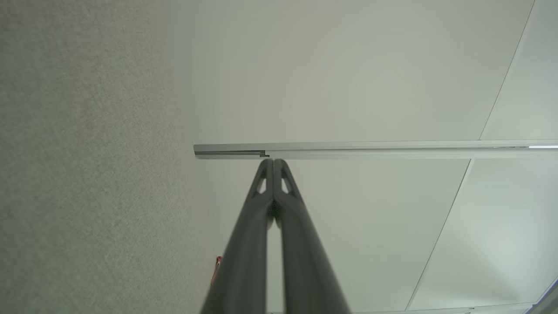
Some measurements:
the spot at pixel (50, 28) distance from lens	14.1 centimetres.
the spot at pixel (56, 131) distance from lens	14.7 centimetres.
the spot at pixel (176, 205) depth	32.4 centimetres.
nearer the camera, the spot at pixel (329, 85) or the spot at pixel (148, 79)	The spot at pixel (148, 79).
